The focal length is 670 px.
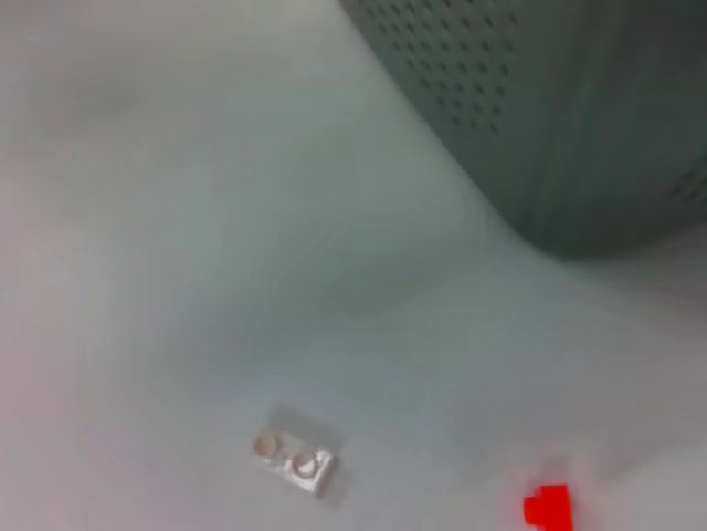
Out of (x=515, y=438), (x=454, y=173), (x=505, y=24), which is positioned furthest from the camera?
(x=454, y=173)

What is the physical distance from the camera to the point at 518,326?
0.266m

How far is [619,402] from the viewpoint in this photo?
252 mm

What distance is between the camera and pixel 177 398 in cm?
26.8

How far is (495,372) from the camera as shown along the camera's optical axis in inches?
10.24

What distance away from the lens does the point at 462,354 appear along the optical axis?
264 mm

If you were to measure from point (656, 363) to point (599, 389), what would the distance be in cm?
2.4

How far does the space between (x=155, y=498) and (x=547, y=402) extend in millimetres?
152

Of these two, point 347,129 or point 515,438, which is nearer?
point 515,438

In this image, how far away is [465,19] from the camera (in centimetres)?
20.4

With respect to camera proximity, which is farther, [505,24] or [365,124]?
[365,124]

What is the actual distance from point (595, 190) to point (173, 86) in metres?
0.213

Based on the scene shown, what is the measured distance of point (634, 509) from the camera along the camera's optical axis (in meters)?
0.237

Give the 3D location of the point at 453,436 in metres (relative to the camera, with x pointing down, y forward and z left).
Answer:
(0.063, 0.252, -0.035)

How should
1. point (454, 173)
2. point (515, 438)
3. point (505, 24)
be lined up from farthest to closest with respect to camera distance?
point (454, 173) > point (515, 438) > point (505, 24)

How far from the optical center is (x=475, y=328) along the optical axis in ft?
0.877

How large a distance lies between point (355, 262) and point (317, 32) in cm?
12.9

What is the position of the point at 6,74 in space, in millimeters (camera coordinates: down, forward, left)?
(-99, 344, 180)

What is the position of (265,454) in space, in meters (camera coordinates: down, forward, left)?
(0.070, 0.254, 0.036)

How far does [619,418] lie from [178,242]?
0.193m

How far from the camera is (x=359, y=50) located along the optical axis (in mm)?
329

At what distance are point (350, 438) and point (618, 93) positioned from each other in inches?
6.06

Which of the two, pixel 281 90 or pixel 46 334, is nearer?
pixel 46 334
